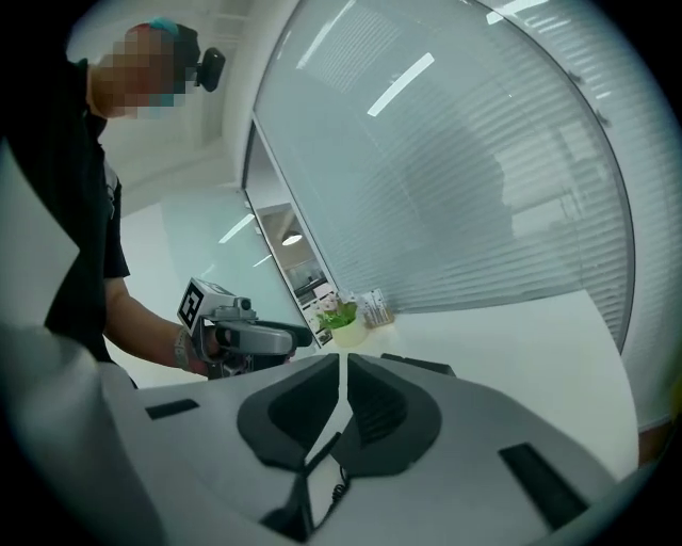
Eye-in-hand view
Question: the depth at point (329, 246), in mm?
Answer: 792

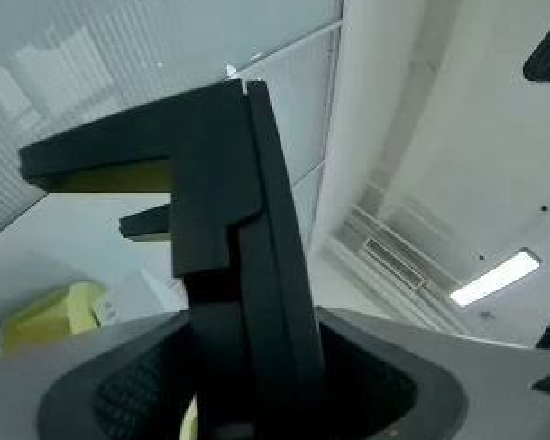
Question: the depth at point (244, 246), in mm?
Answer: 91

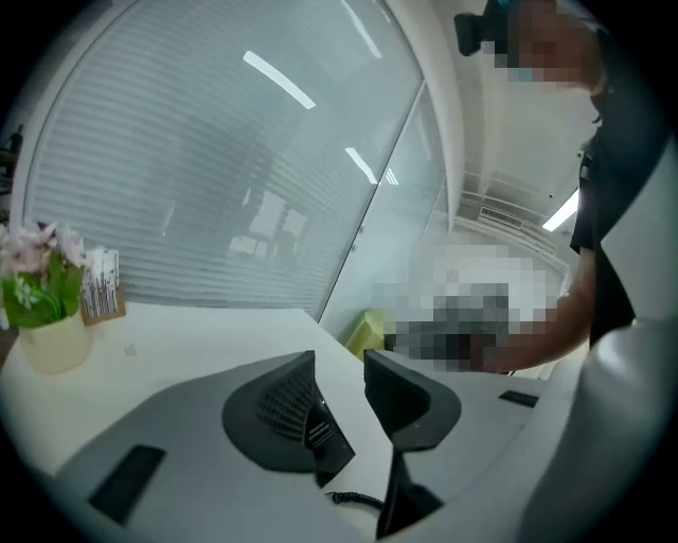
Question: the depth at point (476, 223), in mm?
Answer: 2561

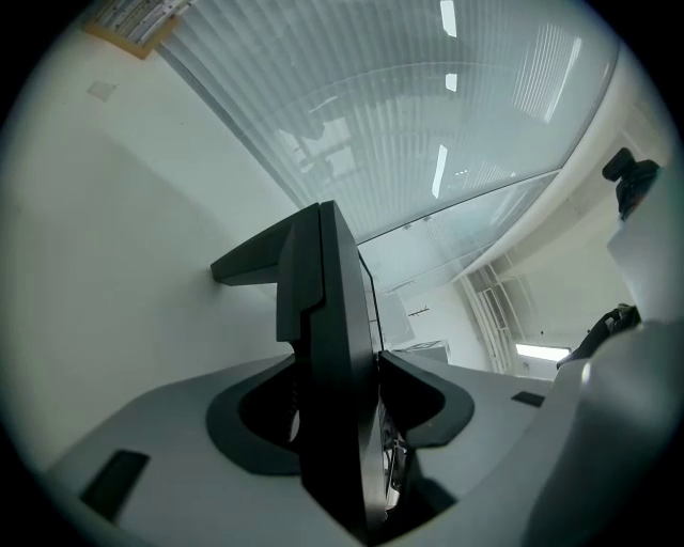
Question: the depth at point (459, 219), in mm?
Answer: 713

